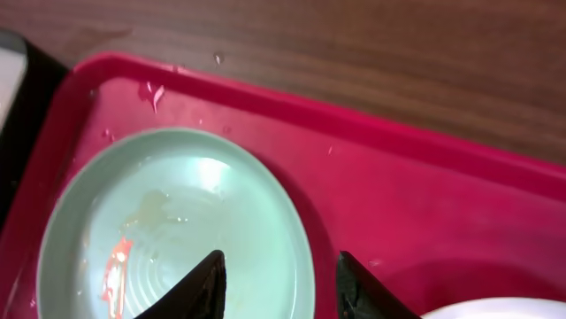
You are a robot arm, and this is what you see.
**Question:** is the spot at pixel <214, 283> more distant from the lens than the spot at pixel <170, 216>
Write 1 for yes and 0 for no.
**Answer:** 0

**Question:** what is distance between the spot at pixel <233, 305> and the spot at pixel <481, 128>
**Answer:** 18cm.

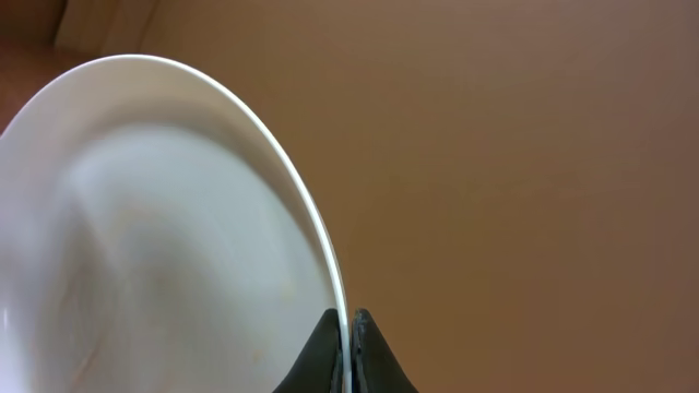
**Question:** is the spot at pixel <107, 54> more distant from the lens than the spot at pixel <294, 133>
Write 1 for yes and 0 for no.
**Answer:** 1

**Question:** what is distance between the spot at pixel <403, 54> and the spot at pixel <294, 133>
**Answer:** 17cm.

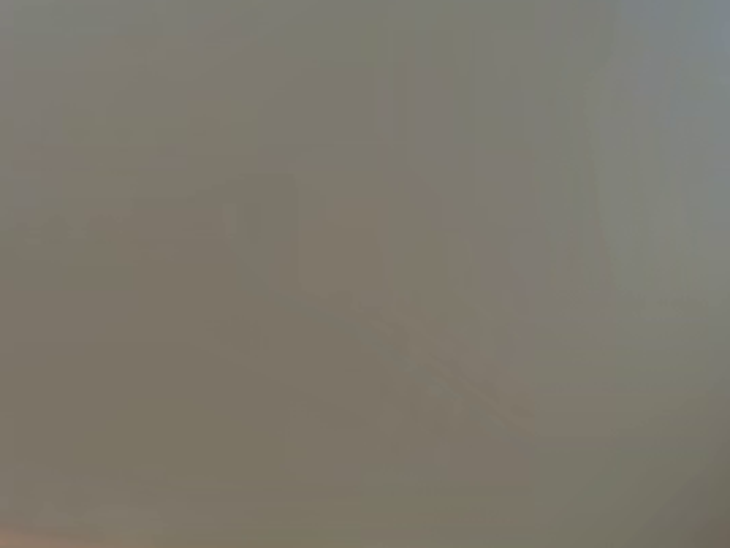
**Question:** what is distance between the spot at pixel <408, 221> and the spot at pixel <55, 126>
**Answer:** 25cm.

